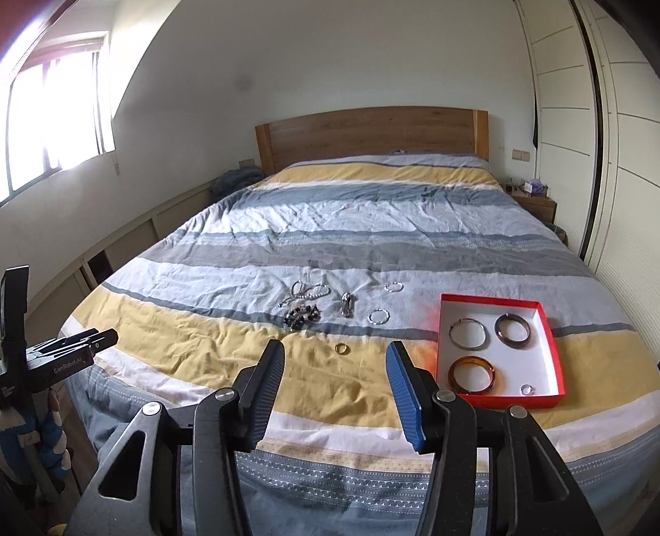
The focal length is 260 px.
Question: Estimate the camera's range to pixel 365,311. In mm, please. Roughly is fine.
Answer: 480 millimetres

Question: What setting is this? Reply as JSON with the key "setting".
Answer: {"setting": "bedroom"}

Question: Between the striped duvet at 371,231 and pixel 523,193, how much farther out is the latter? In mm, please. Roughly is fine.
Answer: 616 millimetres

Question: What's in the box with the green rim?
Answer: The rim is red; it holds bangles and a ring.

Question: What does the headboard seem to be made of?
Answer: Wood

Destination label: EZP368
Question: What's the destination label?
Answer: EZP368

